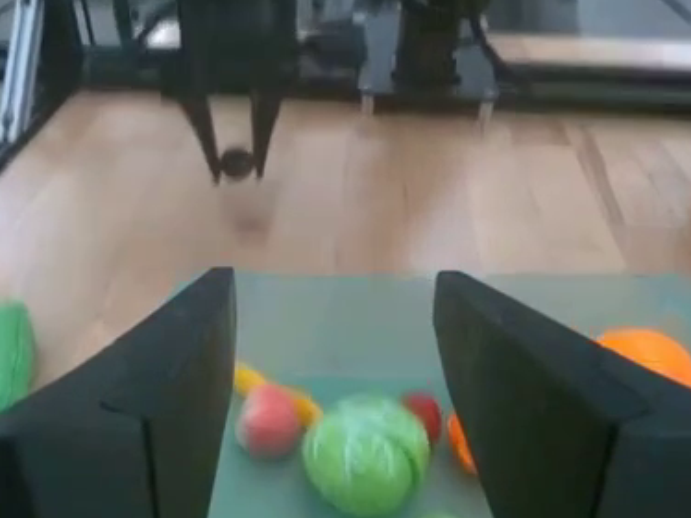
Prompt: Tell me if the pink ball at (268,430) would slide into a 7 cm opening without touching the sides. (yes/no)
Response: Yes.

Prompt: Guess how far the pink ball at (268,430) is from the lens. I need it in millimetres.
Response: Roughly 275 mm.

